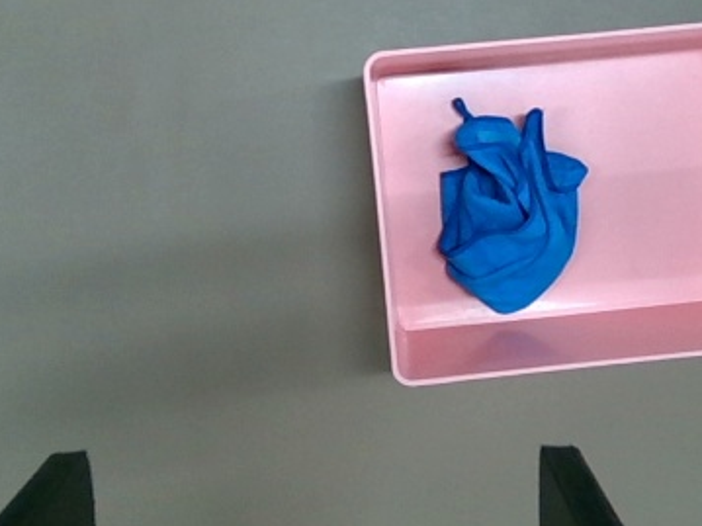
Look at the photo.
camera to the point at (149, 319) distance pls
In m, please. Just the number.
0.652
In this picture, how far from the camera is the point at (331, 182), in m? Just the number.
0.629
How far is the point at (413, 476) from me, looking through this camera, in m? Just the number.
0.681
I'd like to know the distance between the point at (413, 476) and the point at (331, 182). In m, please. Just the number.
0.267
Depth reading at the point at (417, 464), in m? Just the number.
0.678
